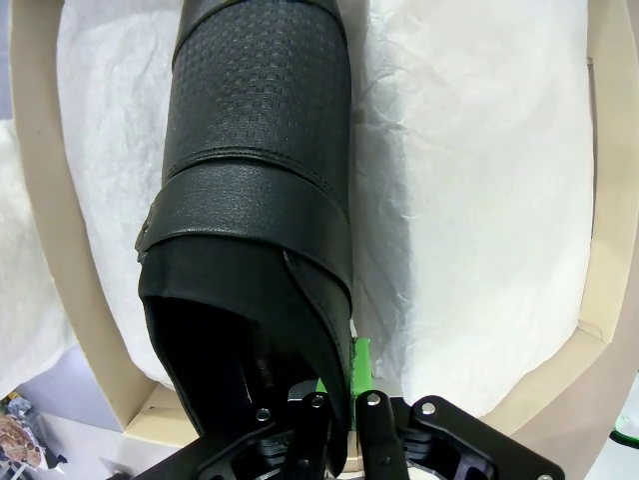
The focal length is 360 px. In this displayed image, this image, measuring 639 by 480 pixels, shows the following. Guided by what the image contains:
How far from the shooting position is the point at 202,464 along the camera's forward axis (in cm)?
7.7

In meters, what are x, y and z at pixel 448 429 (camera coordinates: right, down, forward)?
(0.036, 0.046, 0.083)

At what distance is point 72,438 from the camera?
7.011 feet

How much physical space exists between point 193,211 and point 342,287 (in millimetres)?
46

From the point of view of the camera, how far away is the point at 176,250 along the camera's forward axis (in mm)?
87

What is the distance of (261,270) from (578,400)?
0.36 metres

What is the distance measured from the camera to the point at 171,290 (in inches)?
3.35

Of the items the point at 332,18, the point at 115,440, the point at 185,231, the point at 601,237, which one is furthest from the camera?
the point at 115,440

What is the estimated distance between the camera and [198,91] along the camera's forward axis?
10.4cm

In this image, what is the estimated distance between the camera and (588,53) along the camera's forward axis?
168 millimetres

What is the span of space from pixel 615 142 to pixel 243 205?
266 millimetres

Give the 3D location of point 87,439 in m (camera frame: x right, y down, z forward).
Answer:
(-1.625, 1.376, 2.065)

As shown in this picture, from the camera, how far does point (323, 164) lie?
10.7cm

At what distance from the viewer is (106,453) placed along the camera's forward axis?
6.805 ft

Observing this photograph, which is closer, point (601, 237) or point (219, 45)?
point (219, 45)

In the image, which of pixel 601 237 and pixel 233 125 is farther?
pixel 601 237
